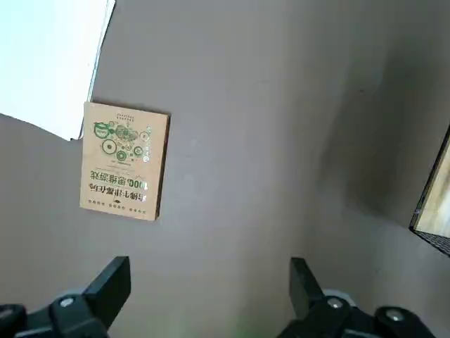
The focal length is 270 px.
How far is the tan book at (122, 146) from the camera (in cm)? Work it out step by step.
True size ≈ 22.8 cm
Endpoints: (115, 213), (127, 108)
Size in pixels = √((127 − 115)² + (213 − 108)²) = 106 px
Depth = focal length × true size ÷ size in pixels = 270 × 22.8 ÷ 106 = 58.1 cm
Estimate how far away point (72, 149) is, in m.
0.587
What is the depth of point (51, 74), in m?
0.556
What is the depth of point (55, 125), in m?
0.577
